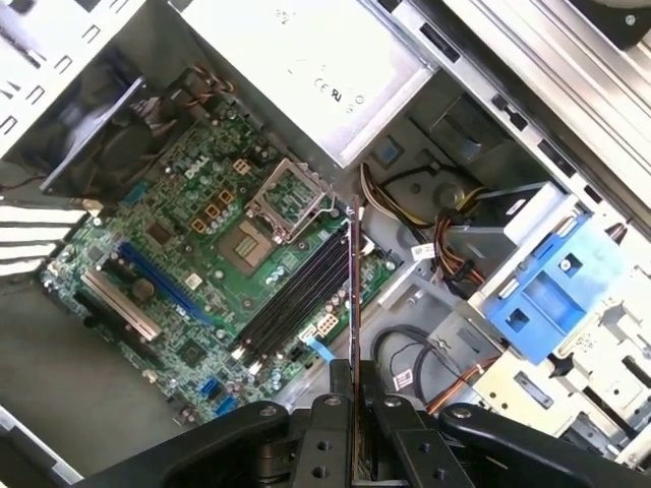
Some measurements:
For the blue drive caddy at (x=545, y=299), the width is 2 inches.
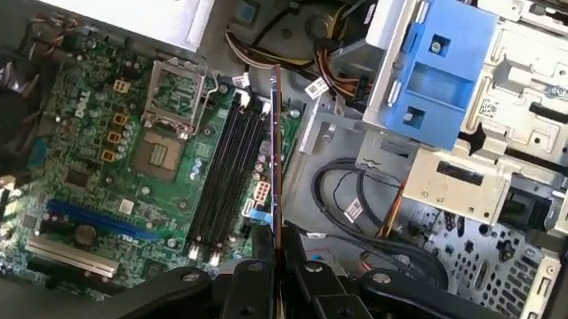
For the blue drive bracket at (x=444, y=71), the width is 2 inches.
